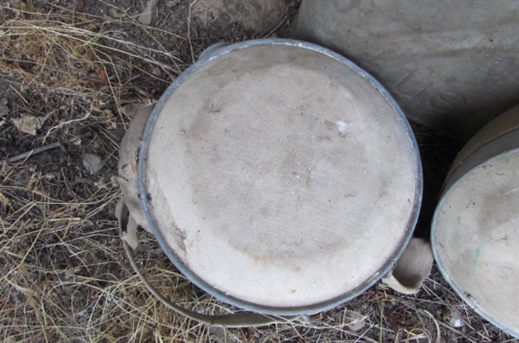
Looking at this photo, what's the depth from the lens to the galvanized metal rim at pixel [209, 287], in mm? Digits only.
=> 706
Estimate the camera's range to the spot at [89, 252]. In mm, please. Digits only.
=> 905
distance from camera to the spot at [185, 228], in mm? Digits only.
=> 690
